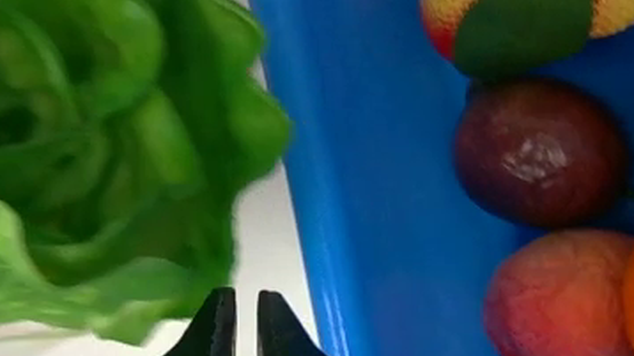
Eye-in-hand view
[request] From the viewpoint of someone standing in front of the camera but facing toward the lens, on which side, right or left, does the lettuce at (16, 139) sit relative to the dark plum at (537, 149)?
[reply] Right
[request] To tow the lettuce at (16, 139) farther from the dark plum at (537, 149), which way should the robot drag it, left or right?
[reply] Left
